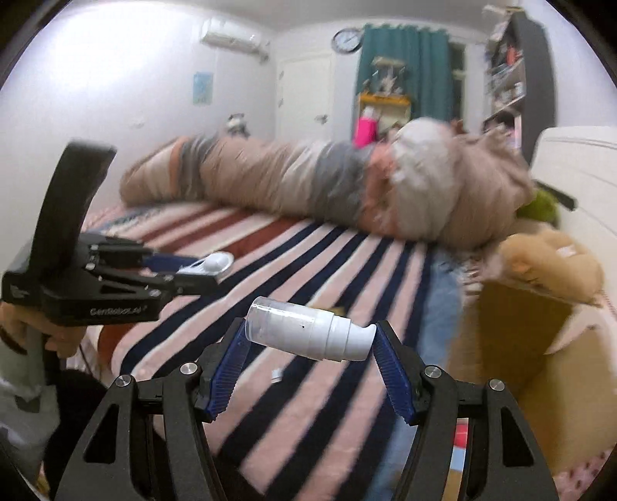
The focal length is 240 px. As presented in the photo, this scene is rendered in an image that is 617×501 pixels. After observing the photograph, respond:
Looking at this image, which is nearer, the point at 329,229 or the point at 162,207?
the point at 329,229

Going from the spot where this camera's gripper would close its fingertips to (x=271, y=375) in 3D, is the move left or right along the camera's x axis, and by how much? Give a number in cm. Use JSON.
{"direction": "left", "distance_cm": 4.5}

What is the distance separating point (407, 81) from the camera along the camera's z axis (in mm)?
1971

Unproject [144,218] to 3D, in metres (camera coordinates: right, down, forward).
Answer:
(-0.576, -0.158, 0.681)

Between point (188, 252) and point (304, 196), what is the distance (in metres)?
0.36

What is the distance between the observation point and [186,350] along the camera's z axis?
277 millimetres

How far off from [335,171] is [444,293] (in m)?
0.42

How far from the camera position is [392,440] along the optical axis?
186 mm

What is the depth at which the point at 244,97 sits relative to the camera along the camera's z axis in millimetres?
2490

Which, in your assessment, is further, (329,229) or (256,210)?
(256,210)

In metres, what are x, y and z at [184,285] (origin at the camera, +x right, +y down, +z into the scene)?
(-0.092, 0.016, 0.159)

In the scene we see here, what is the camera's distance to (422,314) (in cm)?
36.0

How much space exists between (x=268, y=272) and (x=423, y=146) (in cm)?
47.1

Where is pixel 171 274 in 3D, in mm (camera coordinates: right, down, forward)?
(-100, 9, 153)

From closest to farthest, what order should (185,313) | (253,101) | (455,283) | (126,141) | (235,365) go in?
(235,365)
(185,313)
(455,283)
(126,141)
(253,101)

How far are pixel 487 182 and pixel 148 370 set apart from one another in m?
0.76

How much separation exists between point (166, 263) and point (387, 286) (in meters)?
0.38

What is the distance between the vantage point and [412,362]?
7.8cm

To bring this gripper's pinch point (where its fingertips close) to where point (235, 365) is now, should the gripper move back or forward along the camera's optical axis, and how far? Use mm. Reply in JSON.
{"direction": "back", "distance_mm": 38}

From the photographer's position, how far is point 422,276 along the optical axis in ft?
1.52

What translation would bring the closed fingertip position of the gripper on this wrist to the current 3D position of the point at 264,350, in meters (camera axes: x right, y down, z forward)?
(-0.058, 0.077, 0.163)

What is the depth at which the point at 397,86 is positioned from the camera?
2.02m

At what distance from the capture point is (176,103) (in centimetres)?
177.9

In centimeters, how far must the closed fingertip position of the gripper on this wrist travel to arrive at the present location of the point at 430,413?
8.5

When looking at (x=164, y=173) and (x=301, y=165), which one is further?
(x=164, y=173)

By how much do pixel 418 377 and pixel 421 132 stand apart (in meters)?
0.62

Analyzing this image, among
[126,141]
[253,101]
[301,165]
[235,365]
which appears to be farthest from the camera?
[253,101]
